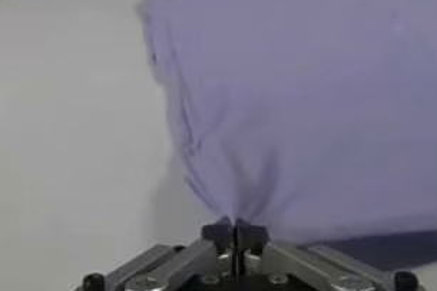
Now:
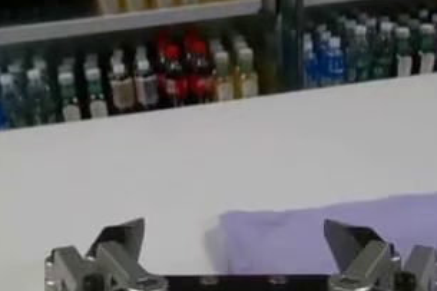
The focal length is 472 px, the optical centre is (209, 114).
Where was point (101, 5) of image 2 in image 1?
out of view
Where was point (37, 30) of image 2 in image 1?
out of view
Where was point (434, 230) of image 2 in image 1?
[274, 31]
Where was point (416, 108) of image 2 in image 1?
out of view
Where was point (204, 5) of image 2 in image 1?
out of view
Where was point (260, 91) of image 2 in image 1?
out of view
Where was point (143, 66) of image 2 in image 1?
out of view
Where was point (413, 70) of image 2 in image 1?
out of view
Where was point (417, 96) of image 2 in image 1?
out of view
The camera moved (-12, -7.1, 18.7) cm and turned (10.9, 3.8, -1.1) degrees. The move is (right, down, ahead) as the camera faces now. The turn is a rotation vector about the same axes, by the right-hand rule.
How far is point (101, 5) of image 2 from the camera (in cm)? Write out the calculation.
Match in image 1: out of view, so can't triangulate
Depth ≈ 119.8 cm
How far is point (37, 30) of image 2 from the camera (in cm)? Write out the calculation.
Match in image 1: out of view, so can't triangulate
Depth ≈ 114.6 cm
